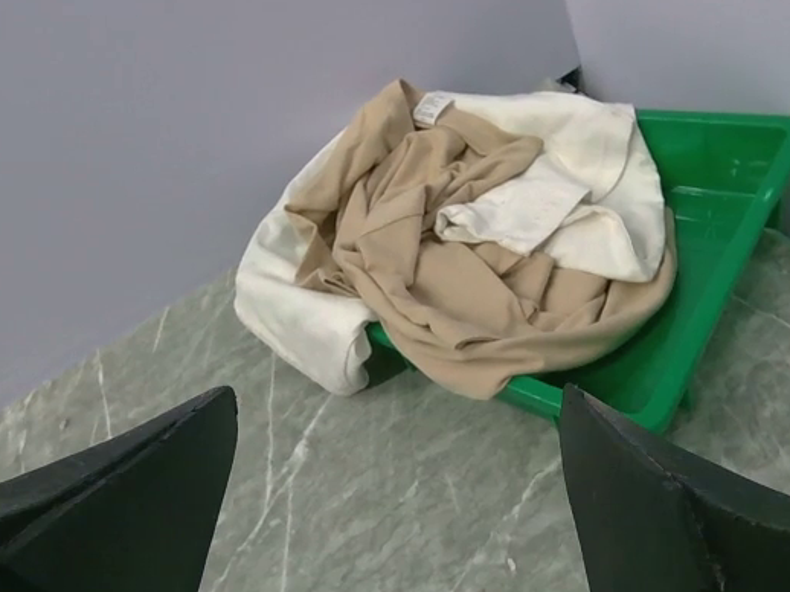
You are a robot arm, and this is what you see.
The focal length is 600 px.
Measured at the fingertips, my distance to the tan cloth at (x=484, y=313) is 247mm.
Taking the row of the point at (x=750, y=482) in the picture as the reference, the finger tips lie above it.
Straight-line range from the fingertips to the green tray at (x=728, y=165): 374mm.
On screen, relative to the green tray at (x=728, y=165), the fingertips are lower.
